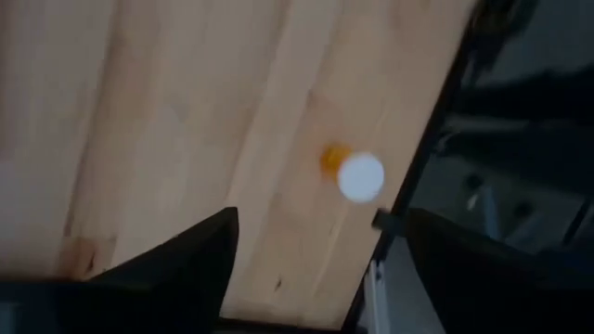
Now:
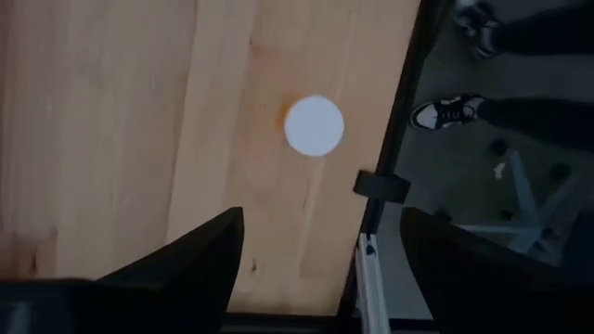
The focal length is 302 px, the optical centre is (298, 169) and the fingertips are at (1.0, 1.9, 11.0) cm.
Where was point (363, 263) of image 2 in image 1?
[372, 285]
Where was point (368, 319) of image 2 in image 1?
[373, 331]
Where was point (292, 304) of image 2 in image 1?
[306, 318]
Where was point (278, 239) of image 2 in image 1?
[304, 261]
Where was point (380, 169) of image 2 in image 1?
[394, 210]
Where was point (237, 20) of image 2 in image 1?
[301, 76]
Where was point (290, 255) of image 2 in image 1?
[311, 275]
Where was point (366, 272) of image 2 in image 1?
[374, 294]
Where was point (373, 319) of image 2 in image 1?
[378, 332]
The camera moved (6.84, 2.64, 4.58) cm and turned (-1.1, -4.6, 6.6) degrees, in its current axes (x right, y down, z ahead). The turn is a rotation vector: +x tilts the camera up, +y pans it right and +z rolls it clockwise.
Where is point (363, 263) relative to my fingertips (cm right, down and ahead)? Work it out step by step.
Same point in image 1: (372, 285)
Lens distortion: small
Without the rotation = (372, 285) rotated by (1.1, 4.6, -6.6) degrees = (411, 270)
Shift in x = 411 - 363 = 48 px
Pixels from centre = 411 - 298 = 113 px
Depth = (focal length * move right - pixels from centre * move ahead) / shift = (302 * 6.84 - 113 * 4.58) / 48 = (2065.68 - 517.54) / 48 = 1548.14 / 48 = 32.3 cm
Right of the camera = (x - centre x) * depth / focal length = (363 - 298) * 32.3 / 302 = 7.0 cm
Down from the camera = (y - centre y) * depth / focal length = (263 - 169) * 32.3 / 302 = 10.1 cm
From the fingertips = (right, down, depth) - fingertips = (7.0, 10.1, 32.3) - (1.0, 1.9, 11.0) = (6.0, 8.2, 21.3) cm
Would the fingertips close on that exact spot? no
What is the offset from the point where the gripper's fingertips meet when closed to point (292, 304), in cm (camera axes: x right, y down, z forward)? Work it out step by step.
Same point in image 1: (306, 318)
Lens distortion: small
Without the rotation = (306, 318) rotated by (1.1, 4.6, -6.6) degrees = (347, 309)
Shift in x = 347 - 292 = 55 px
Pixels from centre = 347 - 298 = 49 px
Depth = (focal length * move right - pixels from centre * move ahead) / shift = (302 * 6.84 - 49 * 4.58) / 55 = (2065.68 - 224.42) / 55 = 1841.26 / 55 = 33.5 cm
Right of the camera = (x - centre x) * depth / focal length = (292 - 298) * 33.5 / 302 = -0.7 cm
Down from the camera = (y - centre y) * depth / focal length = (304 - 169) * 33.5 / 302 = 15.0 cm
From the fingertips = (right, down, depth) - fingertips = (-0.7, 15.0, 33.5) - (1.0, 1.9, 11.0) = (-1.7, 13.1, 22.5) cm
Would the fingertips close on that exact spot? no
